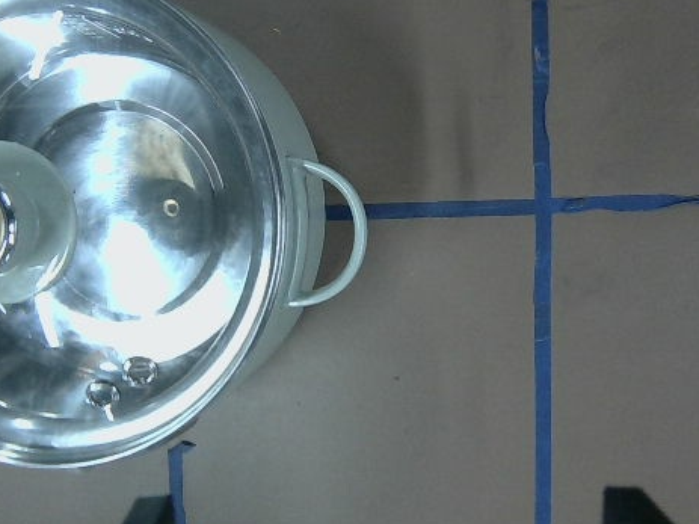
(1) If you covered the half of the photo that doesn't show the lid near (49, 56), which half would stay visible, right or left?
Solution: Left
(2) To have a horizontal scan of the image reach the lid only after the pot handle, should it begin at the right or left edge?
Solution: Right
